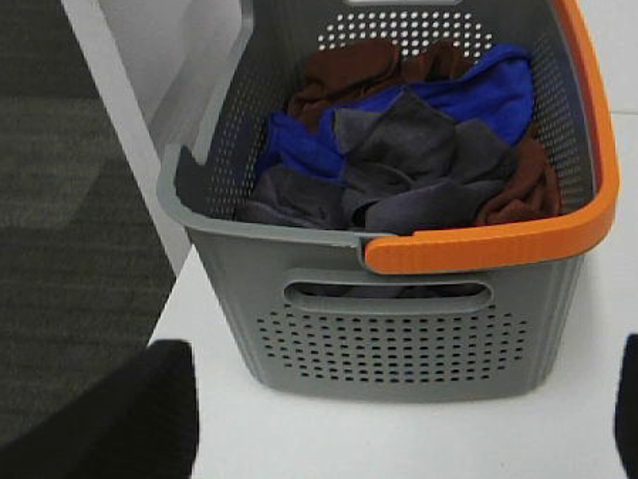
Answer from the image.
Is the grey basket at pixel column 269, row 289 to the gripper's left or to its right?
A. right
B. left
B
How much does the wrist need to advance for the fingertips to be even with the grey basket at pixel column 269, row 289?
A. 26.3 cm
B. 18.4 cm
A
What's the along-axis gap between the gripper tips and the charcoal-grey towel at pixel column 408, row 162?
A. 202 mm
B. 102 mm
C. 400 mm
C
